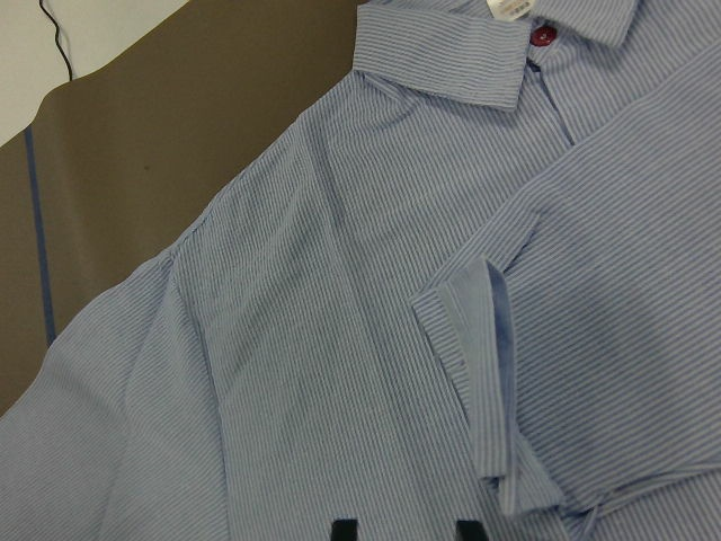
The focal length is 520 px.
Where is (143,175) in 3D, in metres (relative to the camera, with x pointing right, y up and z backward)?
(-0.163, 0.070, -0.388)

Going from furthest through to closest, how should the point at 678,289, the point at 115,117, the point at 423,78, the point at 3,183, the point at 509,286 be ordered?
the point at 3,183
the point at 115,117
the point at 423,78
the point at 509,286
the point at 678,289

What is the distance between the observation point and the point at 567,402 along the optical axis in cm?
23.1

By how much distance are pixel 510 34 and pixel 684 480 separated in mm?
232

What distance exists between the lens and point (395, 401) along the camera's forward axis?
0.268 meters

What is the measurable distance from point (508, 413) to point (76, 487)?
0.983 ft

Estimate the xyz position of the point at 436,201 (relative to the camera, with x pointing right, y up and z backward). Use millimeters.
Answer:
(40, 37, -282)

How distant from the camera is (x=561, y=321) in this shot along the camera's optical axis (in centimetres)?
24.0

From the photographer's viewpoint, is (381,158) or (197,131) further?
(197,131)

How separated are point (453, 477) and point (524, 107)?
0.190 metres

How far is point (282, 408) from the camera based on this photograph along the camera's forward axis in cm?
29.9

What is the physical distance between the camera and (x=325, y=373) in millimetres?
292

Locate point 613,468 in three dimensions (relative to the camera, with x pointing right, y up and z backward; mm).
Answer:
(105, -83, -216)

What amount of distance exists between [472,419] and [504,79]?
0.177 meters

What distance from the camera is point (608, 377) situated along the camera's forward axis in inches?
8.91

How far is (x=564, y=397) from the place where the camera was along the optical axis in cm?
23.2

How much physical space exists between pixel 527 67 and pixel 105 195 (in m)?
0.316

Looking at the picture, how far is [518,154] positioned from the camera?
0.268 meters

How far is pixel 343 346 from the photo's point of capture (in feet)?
0.952

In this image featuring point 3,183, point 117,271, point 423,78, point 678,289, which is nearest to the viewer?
point 678,289

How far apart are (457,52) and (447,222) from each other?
0.101m

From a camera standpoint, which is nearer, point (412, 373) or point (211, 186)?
point (412, 373)

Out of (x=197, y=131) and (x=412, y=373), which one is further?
(x=197, y=131)
